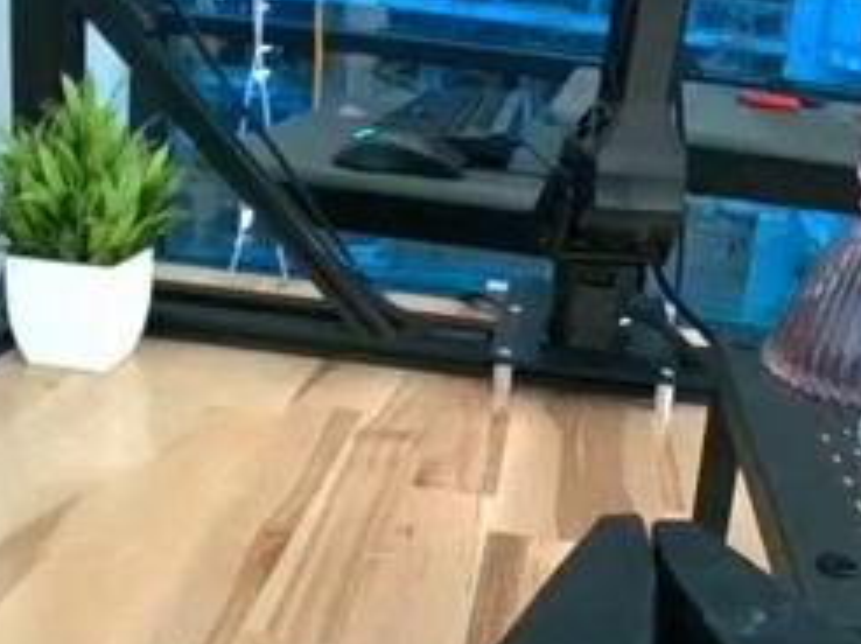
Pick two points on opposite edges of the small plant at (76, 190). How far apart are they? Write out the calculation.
True size ≈ 10.1 cm
Edge pixels: (20, 253), (135, 126)
Apparent size = √((135 - 20)² + (253 - 126)²) = 171 px
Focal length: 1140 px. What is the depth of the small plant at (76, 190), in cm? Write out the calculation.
Depth = focal length × true size / apparent size = 1140 × 10.1 / 171 = 67.3 cm
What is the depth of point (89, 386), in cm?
65.8
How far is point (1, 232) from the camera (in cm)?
67.2
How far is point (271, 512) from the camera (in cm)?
53.8
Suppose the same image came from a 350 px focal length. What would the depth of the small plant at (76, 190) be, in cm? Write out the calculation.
Depth = focal length × true size / apparent size = 350 × 10.1 / 171 = 20.7 cm
